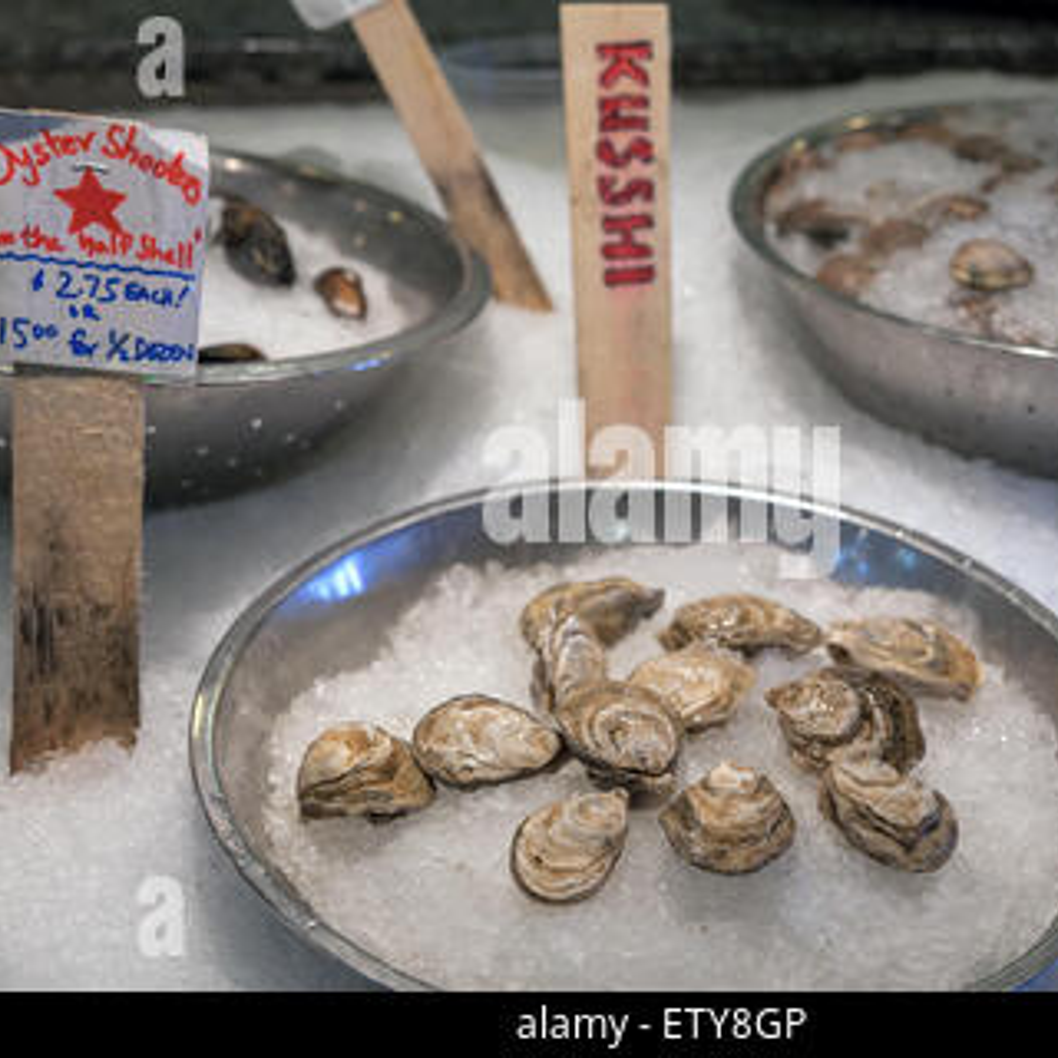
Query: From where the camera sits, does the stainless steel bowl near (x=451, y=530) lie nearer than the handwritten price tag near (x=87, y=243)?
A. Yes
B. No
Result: B.
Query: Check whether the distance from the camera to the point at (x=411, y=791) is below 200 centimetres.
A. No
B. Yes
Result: B.
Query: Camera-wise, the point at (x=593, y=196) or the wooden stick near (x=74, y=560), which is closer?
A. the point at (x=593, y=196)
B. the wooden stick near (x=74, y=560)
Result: B.
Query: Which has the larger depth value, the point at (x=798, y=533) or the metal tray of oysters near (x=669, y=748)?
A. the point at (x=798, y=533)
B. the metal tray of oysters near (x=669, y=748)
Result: A.
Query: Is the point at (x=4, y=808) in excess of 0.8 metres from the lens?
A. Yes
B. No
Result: A.
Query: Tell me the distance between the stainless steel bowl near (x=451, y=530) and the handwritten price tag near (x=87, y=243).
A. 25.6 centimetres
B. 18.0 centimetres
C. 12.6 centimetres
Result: A.
